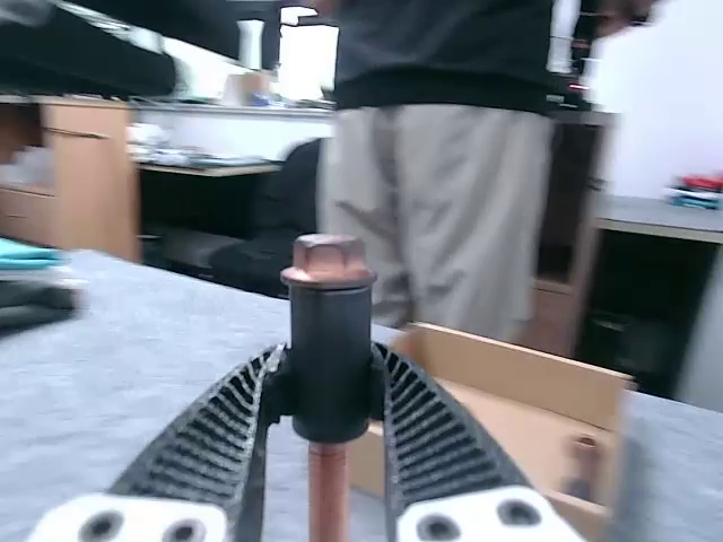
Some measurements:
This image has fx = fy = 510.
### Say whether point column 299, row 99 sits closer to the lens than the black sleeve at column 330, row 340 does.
No

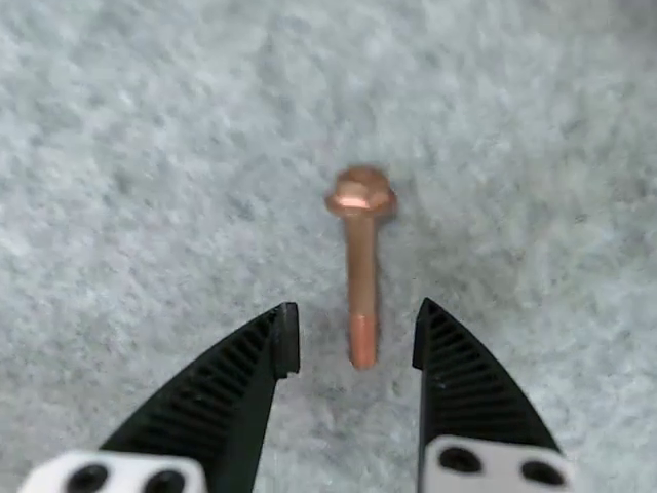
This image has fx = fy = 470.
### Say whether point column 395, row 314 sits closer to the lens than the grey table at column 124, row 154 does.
No

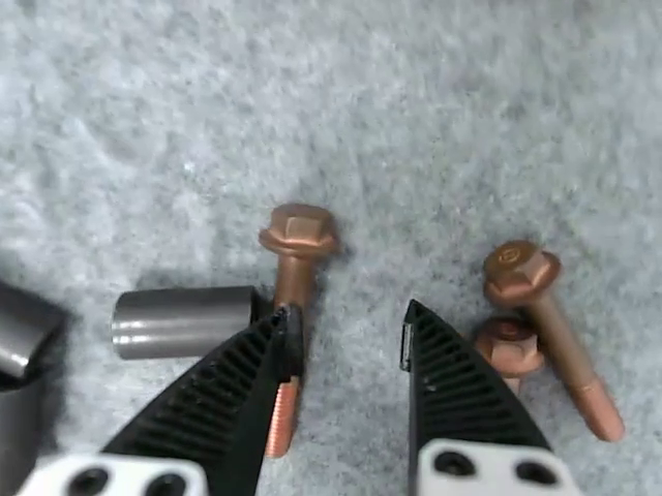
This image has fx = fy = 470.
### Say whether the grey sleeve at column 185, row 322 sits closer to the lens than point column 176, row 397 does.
No

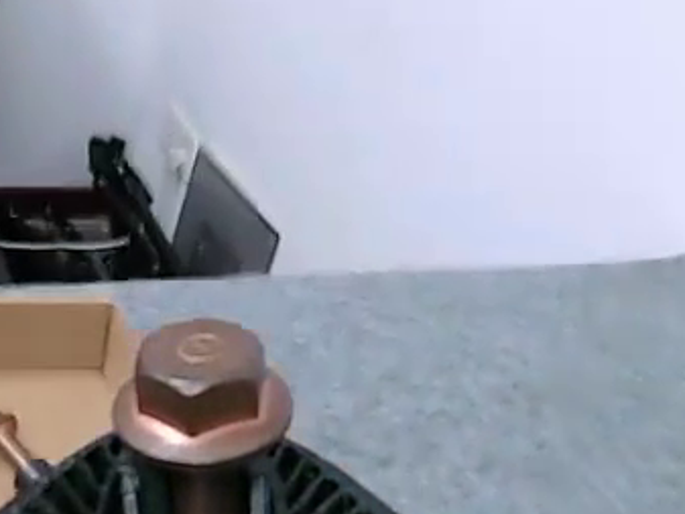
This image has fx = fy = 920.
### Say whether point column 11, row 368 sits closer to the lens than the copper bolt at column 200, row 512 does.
No

